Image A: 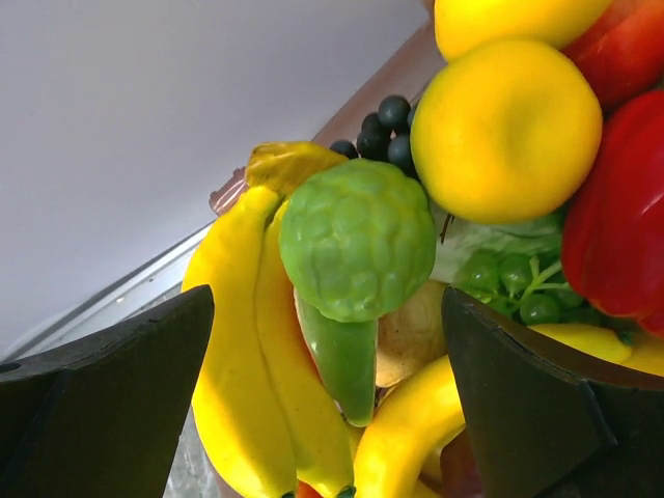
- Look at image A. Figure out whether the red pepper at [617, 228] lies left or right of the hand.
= right
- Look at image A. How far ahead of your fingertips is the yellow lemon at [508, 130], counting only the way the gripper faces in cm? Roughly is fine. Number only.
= 5
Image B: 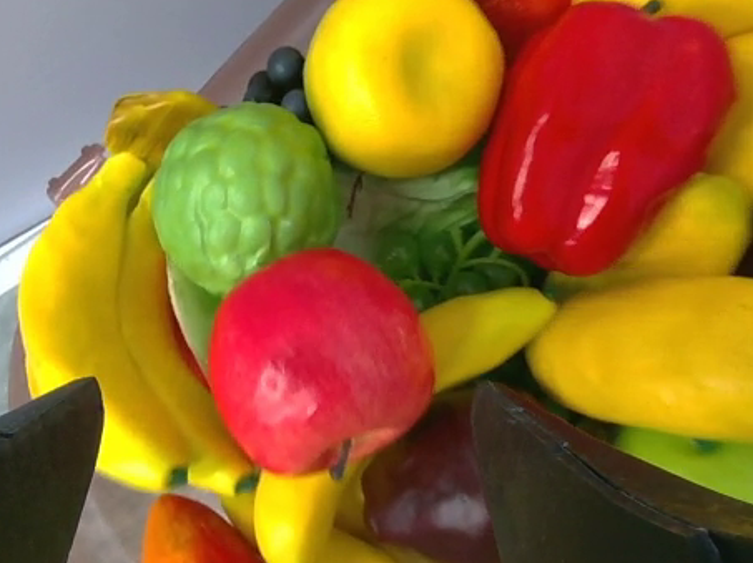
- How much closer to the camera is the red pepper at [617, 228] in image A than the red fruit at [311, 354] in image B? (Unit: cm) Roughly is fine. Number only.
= 5
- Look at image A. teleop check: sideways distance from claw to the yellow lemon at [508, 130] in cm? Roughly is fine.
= 7 right
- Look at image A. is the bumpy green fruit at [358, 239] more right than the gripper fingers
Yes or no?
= yes
